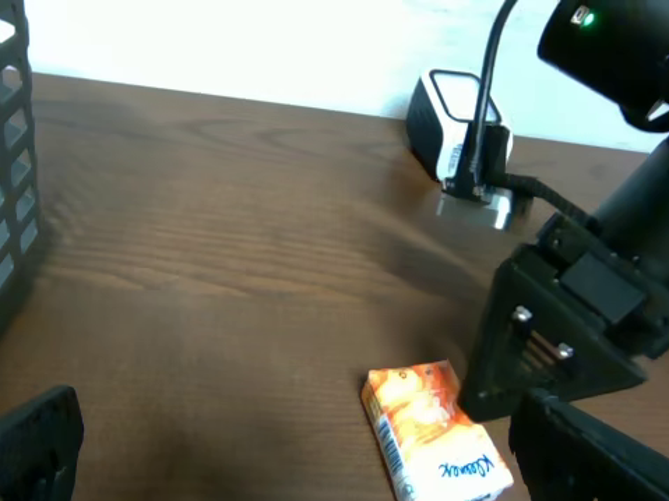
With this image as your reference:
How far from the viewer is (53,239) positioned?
0.319m

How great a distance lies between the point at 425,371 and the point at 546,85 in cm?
53.1

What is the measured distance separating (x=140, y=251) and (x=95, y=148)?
15.8 cm

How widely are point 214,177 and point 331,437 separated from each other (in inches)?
10.64

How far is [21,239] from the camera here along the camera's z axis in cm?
24.7

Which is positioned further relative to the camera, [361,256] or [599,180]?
[599,180]

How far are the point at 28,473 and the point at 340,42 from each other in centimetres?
57.0

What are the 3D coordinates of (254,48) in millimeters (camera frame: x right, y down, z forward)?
(-98, -246, 544)

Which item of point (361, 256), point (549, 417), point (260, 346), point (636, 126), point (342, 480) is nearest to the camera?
point (549, 417)

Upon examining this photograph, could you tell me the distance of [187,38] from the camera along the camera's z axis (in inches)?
20.51

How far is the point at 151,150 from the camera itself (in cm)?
44.0

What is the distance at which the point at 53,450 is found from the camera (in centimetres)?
7.9

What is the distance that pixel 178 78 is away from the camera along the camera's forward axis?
1.804 ft

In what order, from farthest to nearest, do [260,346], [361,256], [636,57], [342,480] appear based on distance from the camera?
1. [361,256]
2. [260,346]
3. [342,480]
4. [636,57]

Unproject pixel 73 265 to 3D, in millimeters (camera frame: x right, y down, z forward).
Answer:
(-185, 11, 305)

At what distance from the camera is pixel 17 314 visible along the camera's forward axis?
0.264 m

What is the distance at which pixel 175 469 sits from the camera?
0.738ft

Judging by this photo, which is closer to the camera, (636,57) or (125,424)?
(636,57)

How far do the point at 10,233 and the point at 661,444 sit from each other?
421mm

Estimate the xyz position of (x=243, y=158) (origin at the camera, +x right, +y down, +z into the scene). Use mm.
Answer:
(-96, -97, 469)

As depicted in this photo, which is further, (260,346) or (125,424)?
(260,346)

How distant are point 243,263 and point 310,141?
0.231m

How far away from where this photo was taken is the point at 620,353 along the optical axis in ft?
0.631
